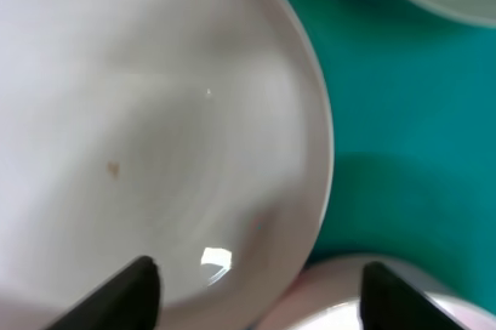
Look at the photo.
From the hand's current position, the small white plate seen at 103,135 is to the left.
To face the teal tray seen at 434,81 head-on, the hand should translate 69 millimeters to the right and 24 millimeters up.
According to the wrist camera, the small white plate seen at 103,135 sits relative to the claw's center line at 5 millimeters up.
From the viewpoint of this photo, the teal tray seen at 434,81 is 156 millimeters away.
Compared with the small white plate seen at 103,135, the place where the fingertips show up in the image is lower.
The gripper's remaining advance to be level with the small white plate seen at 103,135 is 69 millimeters.
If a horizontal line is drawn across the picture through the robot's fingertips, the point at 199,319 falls below it.
